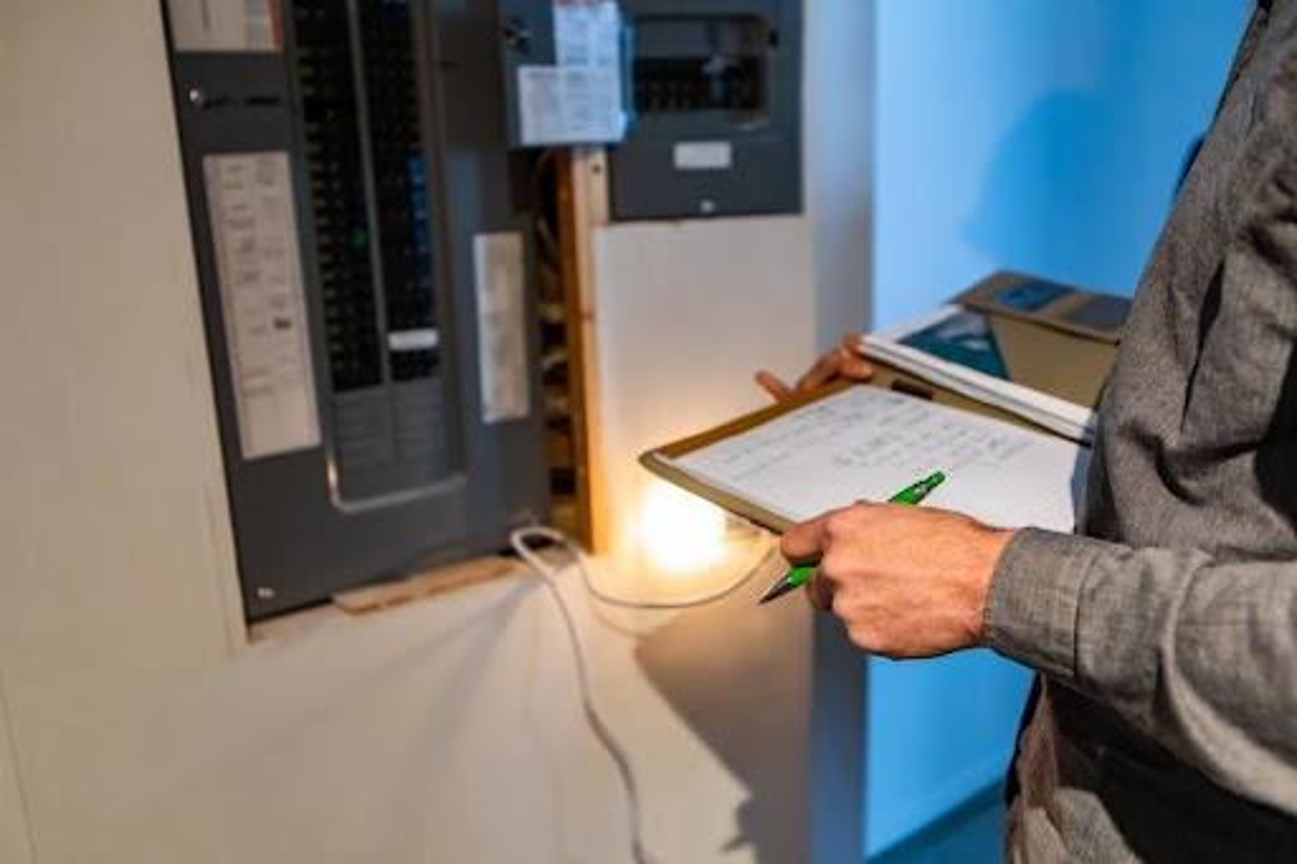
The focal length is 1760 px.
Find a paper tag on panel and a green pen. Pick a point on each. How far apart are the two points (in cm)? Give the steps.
Paper tag on panel: at (262, 300), depth ≈ 133.1 cm
Green pen: at (809, 571), depth ≈ 106.3 cm
Offset in the image plane ≈ 43.1 cm
Depth offset = 133.1 - 106.3 = 26.8 cm
Total distance = √(offset in the image plane² + depth offset²) = √(43.1² + 26.8²) = 50.8 cm
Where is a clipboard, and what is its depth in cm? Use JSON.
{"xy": [786, 406], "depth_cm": 131.1}
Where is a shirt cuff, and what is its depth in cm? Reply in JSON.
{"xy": [1039, 599], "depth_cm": 94.2}
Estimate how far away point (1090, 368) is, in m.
1.28
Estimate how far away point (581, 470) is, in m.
1.53
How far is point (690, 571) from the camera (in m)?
1.58
